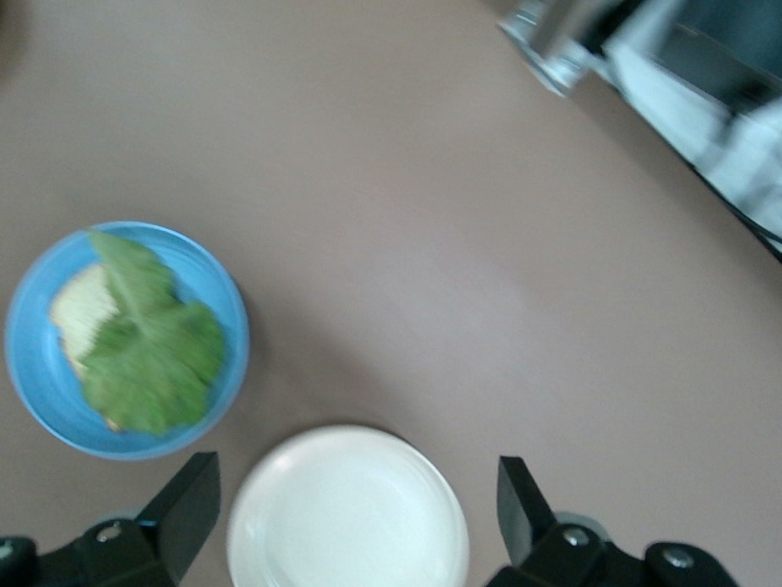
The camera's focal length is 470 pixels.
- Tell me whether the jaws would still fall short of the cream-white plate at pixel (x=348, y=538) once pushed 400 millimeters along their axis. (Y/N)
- N.
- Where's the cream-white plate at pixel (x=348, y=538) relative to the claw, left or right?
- Left!
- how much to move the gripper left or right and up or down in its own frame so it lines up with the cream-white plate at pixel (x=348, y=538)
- 27 millimeters to the left, 183 millimeters down.
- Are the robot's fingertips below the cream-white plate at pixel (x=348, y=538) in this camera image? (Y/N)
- N.
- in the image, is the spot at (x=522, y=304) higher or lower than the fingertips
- Higher.
